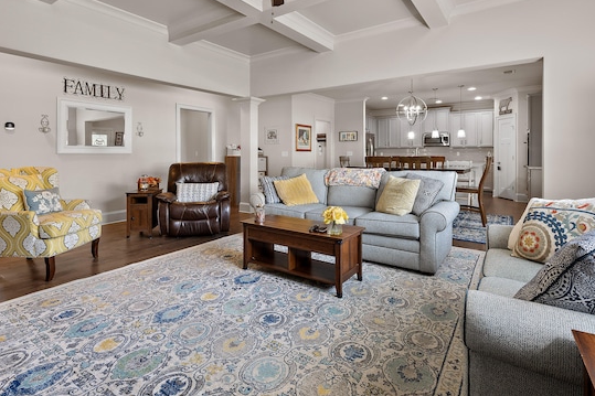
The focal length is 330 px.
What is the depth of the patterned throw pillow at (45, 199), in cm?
328.1
